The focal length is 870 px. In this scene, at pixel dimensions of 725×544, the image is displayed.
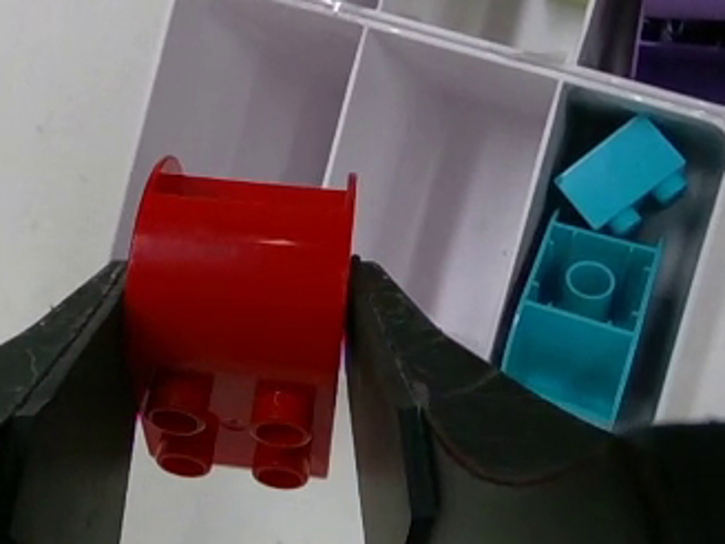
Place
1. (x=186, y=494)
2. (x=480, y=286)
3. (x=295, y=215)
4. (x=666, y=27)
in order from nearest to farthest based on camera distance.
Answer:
(x=295, y=215) → (x=666, y=27) → (x=480, y=286) → (x=186, y=494)

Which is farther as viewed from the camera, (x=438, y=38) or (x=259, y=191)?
(x=438, y=38)

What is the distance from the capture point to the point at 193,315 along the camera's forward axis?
4.99 inches

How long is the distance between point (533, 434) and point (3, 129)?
0.378 metres

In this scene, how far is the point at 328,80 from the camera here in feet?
1.013

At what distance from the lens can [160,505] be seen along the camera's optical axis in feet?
1.244

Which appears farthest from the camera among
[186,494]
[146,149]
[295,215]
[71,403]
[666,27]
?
[186,494]

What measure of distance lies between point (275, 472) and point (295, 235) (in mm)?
44

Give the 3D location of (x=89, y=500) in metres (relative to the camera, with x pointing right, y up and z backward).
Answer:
(-0.033, -0.028, -0.105)

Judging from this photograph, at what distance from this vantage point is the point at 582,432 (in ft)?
0.262

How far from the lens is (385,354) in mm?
102

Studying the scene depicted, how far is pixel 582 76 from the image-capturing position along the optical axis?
9.22 inches

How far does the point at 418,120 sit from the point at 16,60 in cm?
21.2

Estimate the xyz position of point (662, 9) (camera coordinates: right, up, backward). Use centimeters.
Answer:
(8.0, 7.1, -23.5)

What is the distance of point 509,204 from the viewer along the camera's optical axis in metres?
0.330

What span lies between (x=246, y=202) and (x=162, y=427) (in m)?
0.037

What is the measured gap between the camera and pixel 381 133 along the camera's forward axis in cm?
26.2

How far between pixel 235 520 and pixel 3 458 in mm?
309

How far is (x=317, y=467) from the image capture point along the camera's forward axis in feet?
0.484

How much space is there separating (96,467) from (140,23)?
0.306 m

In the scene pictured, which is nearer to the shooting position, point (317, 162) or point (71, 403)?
point (71, 403)

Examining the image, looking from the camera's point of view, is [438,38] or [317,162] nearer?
[438,38]

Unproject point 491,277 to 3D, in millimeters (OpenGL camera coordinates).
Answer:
(48, -1, -333)
